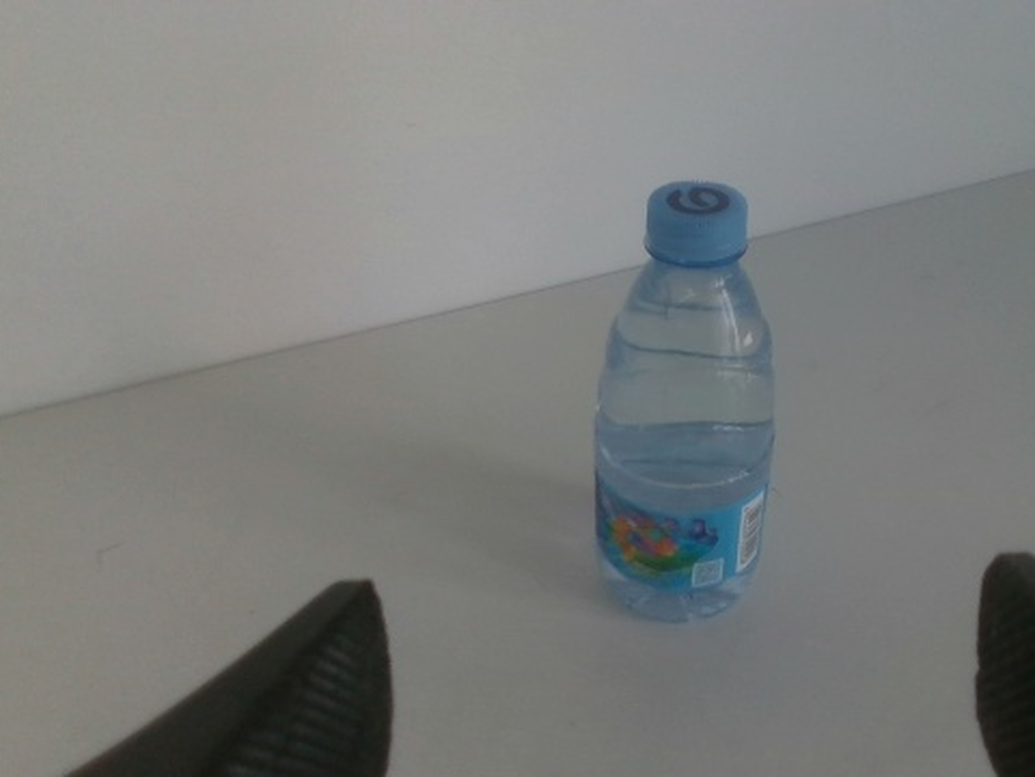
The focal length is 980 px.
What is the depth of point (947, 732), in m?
0.350
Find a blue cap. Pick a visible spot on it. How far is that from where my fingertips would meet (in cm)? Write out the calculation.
Where the fingertips would meet: pixel (690, 642), depth ≈ 11.9 cm
Blue cap: pixel (697, 212), depth ≈ 30.3 cm
Ahead = object depth - fingertip depth = 30.3 - 11.9 = 18.4 cm
Right of the fingertips ≈ 0.8 cm
Down from the fingertips ≈ -8.5 cm
Distance = sqrt(ahead^2 + right^2 + down^2) = sqrt(18.4^2 + 0.8^2 + (-8.5)^2) = 20.3 cm
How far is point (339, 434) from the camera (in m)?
0.484
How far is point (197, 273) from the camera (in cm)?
49.6
